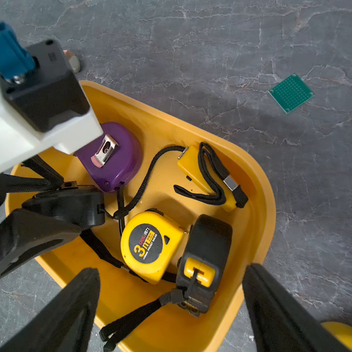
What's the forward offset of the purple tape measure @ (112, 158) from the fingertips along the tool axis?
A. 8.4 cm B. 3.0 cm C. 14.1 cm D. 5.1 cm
C
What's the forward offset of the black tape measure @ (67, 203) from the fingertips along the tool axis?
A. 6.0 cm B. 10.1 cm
B
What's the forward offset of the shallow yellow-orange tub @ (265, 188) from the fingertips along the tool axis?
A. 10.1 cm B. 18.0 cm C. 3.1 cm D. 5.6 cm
D
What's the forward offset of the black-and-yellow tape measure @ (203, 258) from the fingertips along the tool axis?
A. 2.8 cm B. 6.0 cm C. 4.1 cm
C
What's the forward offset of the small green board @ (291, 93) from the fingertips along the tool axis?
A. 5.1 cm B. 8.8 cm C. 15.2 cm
C
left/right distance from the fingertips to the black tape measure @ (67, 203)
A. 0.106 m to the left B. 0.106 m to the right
A
